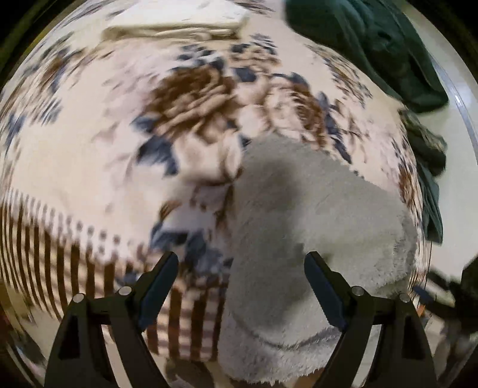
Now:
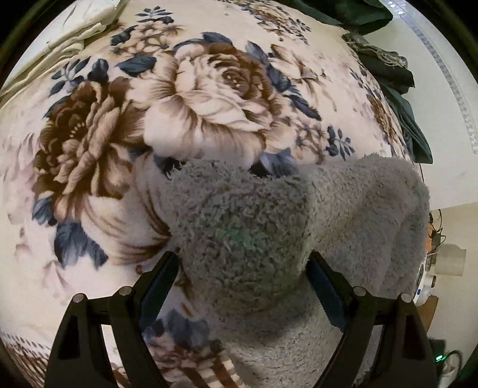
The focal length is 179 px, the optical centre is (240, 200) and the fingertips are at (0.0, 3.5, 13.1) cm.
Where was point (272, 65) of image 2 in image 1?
[330, 114]
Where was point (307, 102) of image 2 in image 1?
[345, 148]
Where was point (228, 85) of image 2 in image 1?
[297, 115]
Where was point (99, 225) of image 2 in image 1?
[185, 152]
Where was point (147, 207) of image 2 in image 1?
[222, 158]
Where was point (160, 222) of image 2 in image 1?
[224, 170]
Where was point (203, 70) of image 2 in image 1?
[284, 99]
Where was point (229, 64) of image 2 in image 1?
[302, 102]
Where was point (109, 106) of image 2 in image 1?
[221, 90]
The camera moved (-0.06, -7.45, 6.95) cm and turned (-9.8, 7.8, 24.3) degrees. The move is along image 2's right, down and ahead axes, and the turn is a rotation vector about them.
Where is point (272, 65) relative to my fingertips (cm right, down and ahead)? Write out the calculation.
Same point in image 1: (330, 114)
Lens distortion: large, but it mostly cancels out here
Corrected for the turn = (330, 114) rotated by (9.8, -7.8, -24.3) degrees = (259, 50)
Disparity in y = 50 - 65 = -15 px
Pixels from centre = 50 - 200 = -150 px
Depth = (focal length · move down - pixels from centre · move ahead) / disparity = (179 · (-7.45) - (-150) · 6.95) / (-15) = (-1333.55 - (-1042.5)) / (-15) = -291.05 / (-15) = 19.4 cm
Right of the camera ≈ 4.4 cm
Down from the camera ≈ -18.6 cm
Offset = (right, down, depth) - fingertips = (4.4, -18.6, 19.4) - (0.0, 3.5, 13.1) = (4.4, -22.1, 6.3) cm
Between the fingers? no
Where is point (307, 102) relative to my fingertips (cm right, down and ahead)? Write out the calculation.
Same point in image 1: (345, 148)
Lens distortion: too large to triangulate
Depth ≈ 21.5 cm
Right of the camera ≈ 9.5 cm
Down from the camera ≈ -13.8 cm
Offset = (right, down, depth) - fingertips = (9.5, -13.8, 21.5) - (0.0, 3.5, 13.1) = (9.5, -17.3, 8.4) cm
Between the fingers? no
